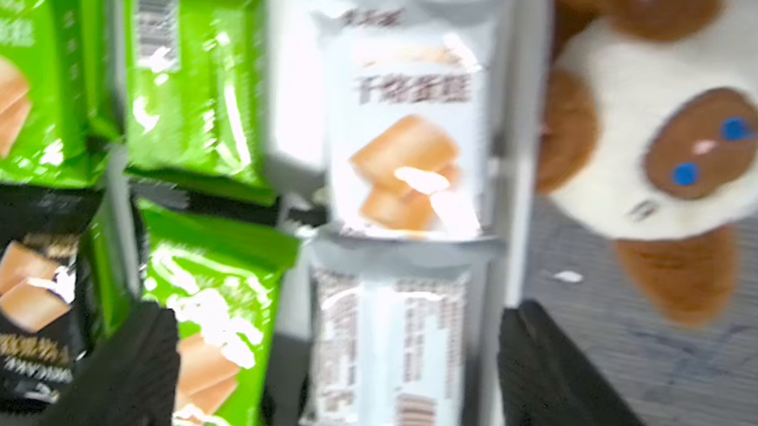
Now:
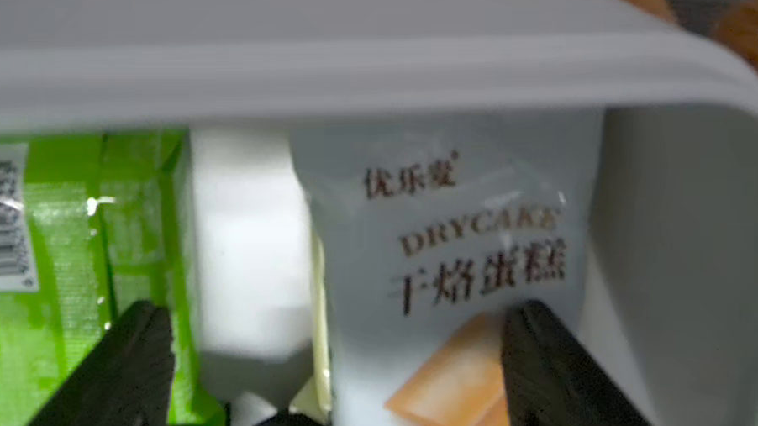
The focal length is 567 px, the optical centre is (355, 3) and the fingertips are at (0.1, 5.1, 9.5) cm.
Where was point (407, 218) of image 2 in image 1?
[366, 42]
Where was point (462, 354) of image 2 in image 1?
[400, 137]
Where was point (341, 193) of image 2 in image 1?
[330, 20]
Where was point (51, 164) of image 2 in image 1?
[192, 0]
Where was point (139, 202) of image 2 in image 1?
[233, 24]
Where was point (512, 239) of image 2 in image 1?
[434, 69]
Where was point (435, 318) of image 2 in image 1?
[382, 111]
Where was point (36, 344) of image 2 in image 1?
[173, 105]
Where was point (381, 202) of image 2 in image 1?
[350, 29]
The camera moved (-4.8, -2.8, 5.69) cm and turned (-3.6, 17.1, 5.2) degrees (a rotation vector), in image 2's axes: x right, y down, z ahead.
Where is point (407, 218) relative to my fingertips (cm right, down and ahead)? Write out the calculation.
Match in image 1: (366, 42)
Lens distortion: small
Without the rotation = (366, 42) rotated by (3.6, -17.1, -5.2) degrees = (195, 14)
Disparity in x = 195 - 407 = -212 px
Pixels from centre = 195 - 355 = -160 px
Depth = (focal length * move right - pixels from centre * move ahead) / disparity = (567 * (-4.8) - (-160) * 5.69) / (-212) = (-2721.6 - (-910.4)) / (-212) = -1811.2 / (-212) = 8.5 cm
Right of the camera: about 0.8 cm
Down from the camera: about 3.0 cm
Offset = (right, down, depth) - fingertips = (0.8, 3.0, 8.5) - (0.1, 5.1, 9.5) = (0.7, -2.1, -1.0) cm
Would the fingertips close on that exact spot? no
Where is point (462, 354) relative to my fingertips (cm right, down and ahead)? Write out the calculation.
Match in image 1: (400, 137)
Lens distortion: small
Without the rotation = (400, 137) rotated by (3.6, -17.1, -5.2) degrees = (240, 105)
Disparity in y = 105 - 354 = -249 px
Pixels from centre = 105 - 3 = 102 px
Depth = (focal length * move down - pixels from centre * move ahead) / disparity = (567 * (-2.8) - 102 * 5.69) / (-249) = (-1587.6 - 580.38) / (-249) = -2167.98 / (-249) = 8.7 cm
Right of the camera: about 1.7 cm
Down from the camera: about 5.0 cm
Offset = (right, down, depth) - fingertips = (1.7, 5.0, 8.7) - (0.1, 5.1, 9.5) = (1.6, -0.1, -0.8) cm
Would the fingertips close on that exact spot? yes
